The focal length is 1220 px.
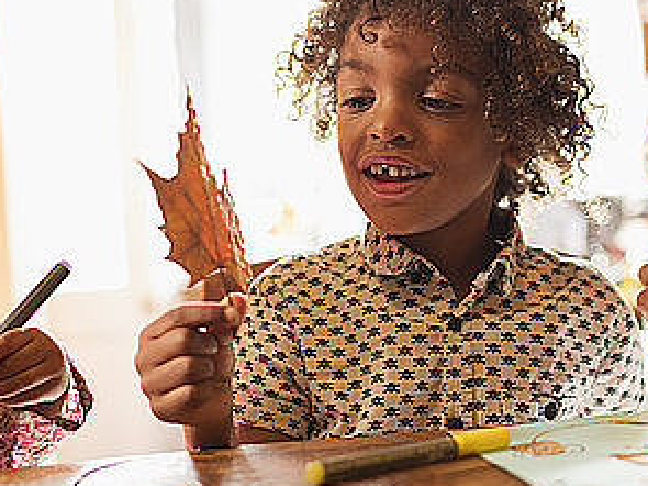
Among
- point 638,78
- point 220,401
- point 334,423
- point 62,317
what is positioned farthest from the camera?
point 638,78

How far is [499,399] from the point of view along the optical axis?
1.12 metres

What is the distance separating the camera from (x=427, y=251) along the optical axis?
1236 mm

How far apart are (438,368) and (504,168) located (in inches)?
10.9

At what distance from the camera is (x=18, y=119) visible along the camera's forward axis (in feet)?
11.3

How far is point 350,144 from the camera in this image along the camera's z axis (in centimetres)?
119

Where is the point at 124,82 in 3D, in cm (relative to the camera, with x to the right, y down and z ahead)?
(-74, -60, 458)

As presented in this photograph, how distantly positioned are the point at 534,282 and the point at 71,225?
3.43m

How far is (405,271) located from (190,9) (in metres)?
4.04

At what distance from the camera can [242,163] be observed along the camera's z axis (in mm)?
5075

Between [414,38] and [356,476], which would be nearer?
[356,476]

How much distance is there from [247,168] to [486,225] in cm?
383

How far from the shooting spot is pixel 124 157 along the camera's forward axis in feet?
14.9

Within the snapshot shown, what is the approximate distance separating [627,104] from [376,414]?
4333 millimetres

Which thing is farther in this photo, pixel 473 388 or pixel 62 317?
pixel 62 317

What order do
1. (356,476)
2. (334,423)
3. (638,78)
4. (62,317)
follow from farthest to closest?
(638,78) > (62,317) > (334,423) > (356,476)

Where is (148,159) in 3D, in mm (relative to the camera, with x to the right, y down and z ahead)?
(-676, -323, 4749)

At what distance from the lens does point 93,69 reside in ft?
14.8

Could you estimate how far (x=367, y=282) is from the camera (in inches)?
48.2

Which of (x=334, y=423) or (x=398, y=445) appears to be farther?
(x=334, y=423)

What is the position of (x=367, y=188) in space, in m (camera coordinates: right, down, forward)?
(0.04, -0.05, 1.18)

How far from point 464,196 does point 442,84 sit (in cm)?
11

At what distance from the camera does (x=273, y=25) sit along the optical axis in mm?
5134
